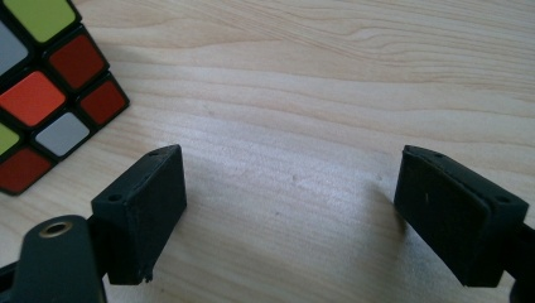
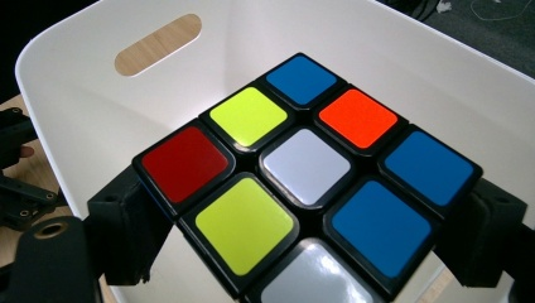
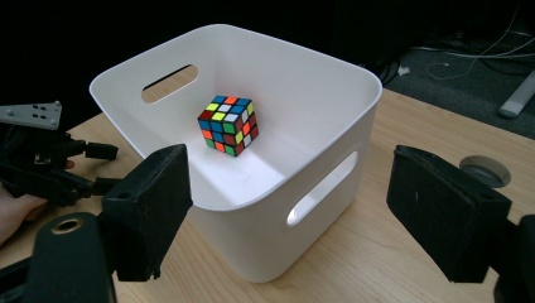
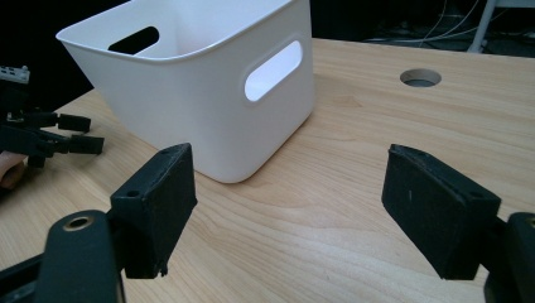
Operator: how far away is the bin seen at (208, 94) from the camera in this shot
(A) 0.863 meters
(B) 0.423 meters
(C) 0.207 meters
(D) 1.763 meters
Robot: C
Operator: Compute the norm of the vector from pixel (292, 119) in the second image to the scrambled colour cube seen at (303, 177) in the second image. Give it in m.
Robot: 0.018 meters
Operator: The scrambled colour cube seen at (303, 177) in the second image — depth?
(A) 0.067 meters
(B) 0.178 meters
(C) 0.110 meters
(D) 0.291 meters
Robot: A
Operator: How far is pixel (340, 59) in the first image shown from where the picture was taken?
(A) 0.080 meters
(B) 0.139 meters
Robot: B
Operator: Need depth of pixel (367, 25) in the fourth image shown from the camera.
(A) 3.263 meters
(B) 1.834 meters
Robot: B
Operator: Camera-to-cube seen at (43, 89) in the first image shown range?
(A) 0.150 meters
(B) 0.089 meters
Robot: B
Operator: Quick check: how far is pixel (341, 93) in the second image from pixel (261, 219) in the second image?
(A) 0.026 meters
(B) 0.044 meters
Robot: B
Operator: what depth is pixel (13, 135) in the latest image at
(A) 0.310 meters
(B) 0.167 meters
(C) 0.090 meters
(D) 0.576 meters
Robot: A
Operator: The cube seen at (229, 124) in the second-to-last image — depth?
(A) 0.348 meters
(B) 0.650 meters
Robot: A
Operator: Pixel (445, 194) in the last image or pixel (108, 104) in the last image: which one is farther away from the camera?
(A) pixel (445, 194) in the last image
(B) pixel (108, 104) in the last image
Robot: B
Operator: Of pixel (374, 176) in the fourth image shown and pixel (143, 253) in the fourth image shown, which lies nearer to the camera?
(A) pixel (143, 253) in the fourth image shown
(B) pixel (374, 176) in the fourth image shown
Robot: A
